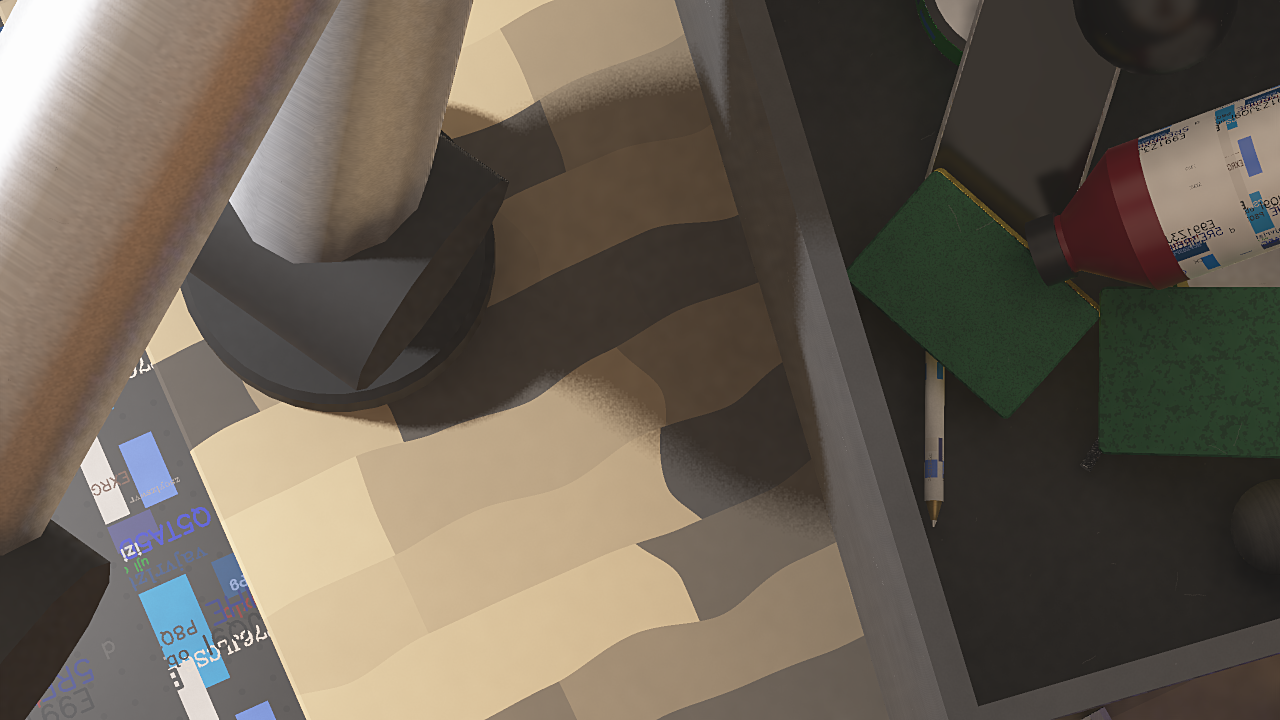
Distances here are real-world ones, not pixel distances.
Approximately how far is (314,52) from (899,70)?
0.448m

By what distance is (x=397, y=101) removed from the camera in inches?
49.75

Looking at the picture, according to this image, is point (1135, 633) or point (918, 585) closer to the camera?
point (918, 585)

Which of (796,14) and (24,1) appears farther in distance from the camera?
(796,14)

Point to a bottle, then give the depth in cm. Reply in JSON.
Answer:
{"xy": [1172, 202], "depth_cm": 147.2}

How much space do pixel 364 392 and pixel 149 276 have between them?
517 millimetres

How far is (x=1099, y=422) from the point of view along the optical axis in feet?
5.082

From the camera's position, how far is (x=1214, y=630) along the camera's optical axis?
1569 mm

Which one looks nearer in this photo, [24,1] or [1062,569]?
[24,1]

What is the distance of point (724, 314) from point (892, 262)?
0.088 m

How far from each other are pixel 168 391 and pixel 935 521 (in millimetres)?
351

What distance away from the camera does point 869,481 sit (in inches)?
54.36

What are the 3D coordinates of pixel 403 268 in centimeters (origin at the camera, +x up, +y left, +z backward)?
(3.7, 9.5, -140.5)

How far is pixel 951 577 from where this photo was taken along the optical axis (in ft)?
5.150

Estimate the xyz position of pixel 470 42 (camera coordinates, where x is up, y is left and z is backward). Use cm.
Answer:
(14.6, 7.8, -160.4)

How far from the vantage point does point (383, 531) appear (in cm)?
157.1

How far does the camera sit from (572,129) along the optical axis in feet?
5.247

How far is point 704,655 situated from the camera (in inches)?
61.63
